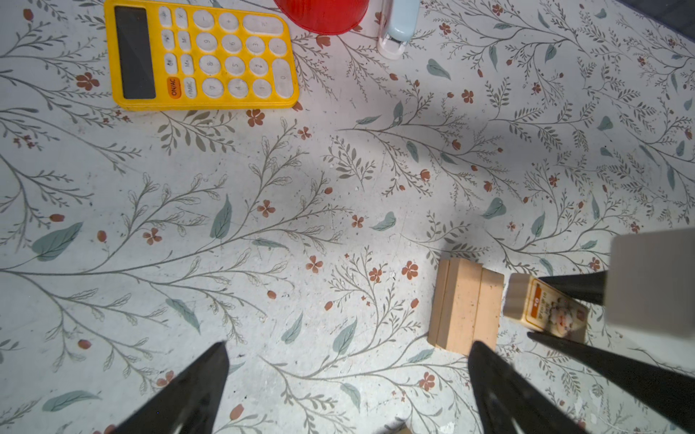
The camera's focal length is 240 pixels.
point (x=449, y=132) camera range: 270 mm
straight-line distance point (x=295, y=29) to point (x=178, y=280): 241 mm
point (x=295, y=29) compared to point (x=178, y=280), nearer: Point (x=178, y=280)
foreground pick, point (x=383, y=43) vs point (x=68, y=234): Point (x=68, y=234)
point (x=517, y=284) depth: 162 mm
depth reading for point (x=347, y=41): 255 mm
